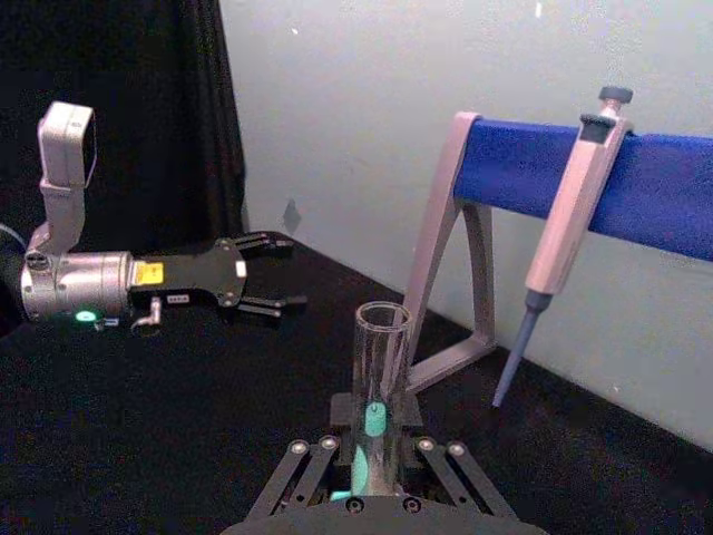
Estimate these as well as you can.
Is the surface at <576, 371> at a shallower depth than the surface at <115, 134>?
Yes
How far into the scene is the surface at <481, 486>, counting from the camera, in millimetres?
121
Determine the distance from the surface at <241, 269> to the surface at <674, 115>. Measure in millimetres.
384
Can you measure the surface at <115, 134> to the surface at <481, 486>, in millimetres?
938
